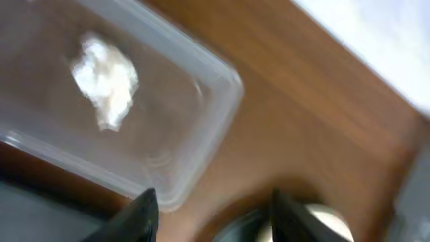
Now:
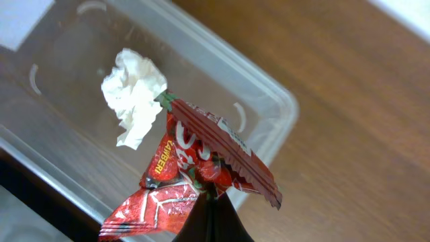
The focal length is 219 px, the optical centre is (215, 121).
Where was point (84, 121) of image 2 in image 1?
[55, 109]
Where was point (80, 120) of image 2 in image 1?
[51, 109]
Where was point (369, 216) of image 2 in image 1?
[294, 158]
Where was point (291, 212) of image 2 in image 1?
[243, 164]
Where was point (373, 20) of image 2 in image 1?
[293, 14]
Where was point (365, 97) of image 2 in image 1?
[289, 73]
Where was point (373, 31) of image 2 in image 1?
[293, 23]
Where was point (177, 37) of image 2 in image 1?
[139, 27]
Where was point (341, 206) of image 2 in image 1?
[276, 154]
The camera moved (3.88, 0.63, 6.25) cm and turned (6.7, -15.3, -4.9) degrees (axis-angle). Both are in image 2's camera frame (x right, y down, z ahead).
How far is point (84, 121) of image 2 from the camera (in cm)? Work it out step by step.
Same point in image 1: (55, 109)
Lens distortion: small
With the camera's turn undone = (55, 109) rotated by (-6.7, 15.3, 4.9) degrees = (132, 125)
Shift in x = 132 - 84 = 48 px
Pixels from centre = 132 - 215 = -83 px
Depth = (focal length * move right - pixels from centre * move ahead) / shift = (219 * 3.88 - (-83) * 6.25) / 48 = (849.72 - (-518.75)) / 48 = 1368.47 / 48 = 28.5 cm
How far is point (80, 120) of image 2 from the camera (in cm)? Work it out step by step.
Same point in image 1: (51, 109)
Lens distortion: small
With the camera's turn undone = (51, 109) rotated by (-6.7, 15.3, 4.9) degrees = (129, 125)
Shift in x = 129 - 80 = 49 px
Pixels from centre = 129 - 215 = -86 px
Depth = (focal length * move right - pixels from centre * move ahead) / shift = (219 * 3.88 - (-86) * 6.25) / 49 = (849.72 - (-537.5)) / 49 = 1387.22 / 49 = 28.3 cm
